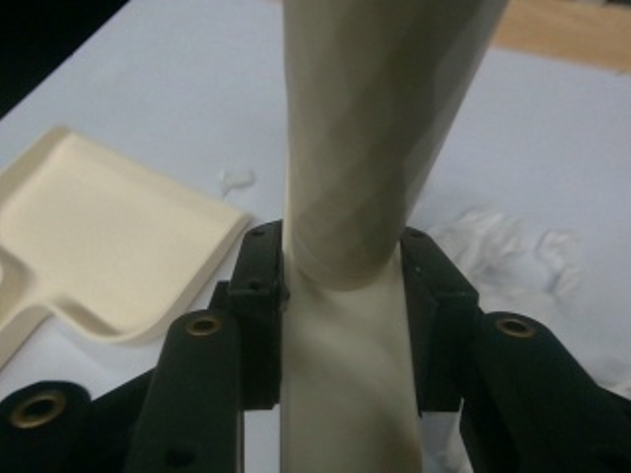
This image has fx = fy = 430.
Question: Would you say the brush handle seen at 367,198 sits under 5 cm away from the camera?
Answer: No.

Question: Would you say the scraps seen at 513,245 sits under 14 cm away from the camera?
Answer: No.

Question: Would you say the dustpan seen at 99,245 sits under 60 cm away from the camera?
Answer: Yes.

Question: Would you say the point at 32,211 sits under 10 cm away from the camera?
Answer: No.

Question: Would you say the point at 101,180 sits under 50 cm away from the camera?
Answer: Yes.

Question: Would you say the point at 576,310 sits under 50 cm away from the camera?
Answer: Yes.

